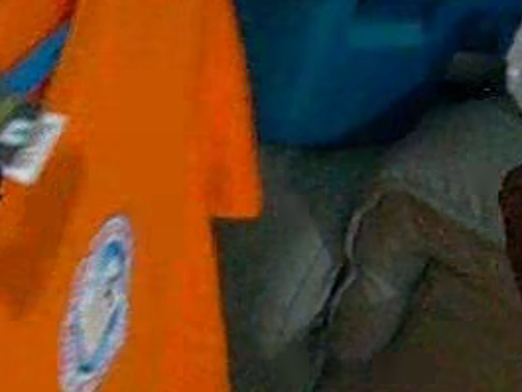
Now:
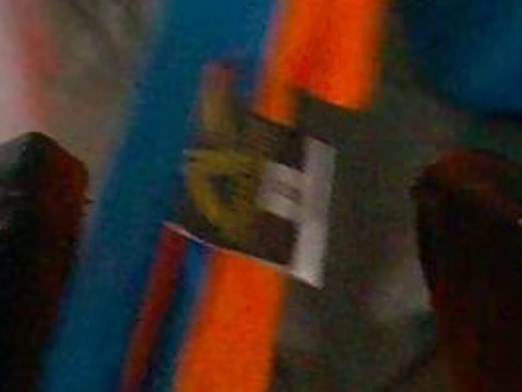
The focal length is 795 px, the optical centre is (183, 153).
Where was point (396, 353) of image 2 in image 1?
[292, 382]
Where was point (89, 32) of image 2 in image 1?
out of view
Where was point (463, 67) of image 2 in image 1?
[275, 114]
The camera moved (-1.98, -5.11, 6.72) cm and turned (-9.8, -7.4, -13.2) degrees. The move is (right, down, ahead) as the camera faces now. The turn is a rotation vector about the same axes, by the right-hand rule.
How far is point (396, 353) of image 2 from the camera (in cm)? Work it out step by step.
In image 1: (292, 382)
Lens distortion: small
With the camera's turn undone = (292, 382) rotated by (9.8, 7.4, 13.2) degrees = (353, 275)
Disparity in y = 275 − 353 = -78 px
Pixels from centre = 275 − 153 = 122 px
Depth = (focal length × move down − pixels from centre × move ahead) / disparity = (795 × (-5.11) − 122 × 6.72) / (-78) = (-4062.45 − 819.84) / (-78) = -4882.29 / (-78) = 62.6 cm
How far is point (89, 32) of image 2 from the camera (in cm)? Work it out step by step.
In image 1: out of view, so can't triangulate
Depth ≈ 107.3 cm
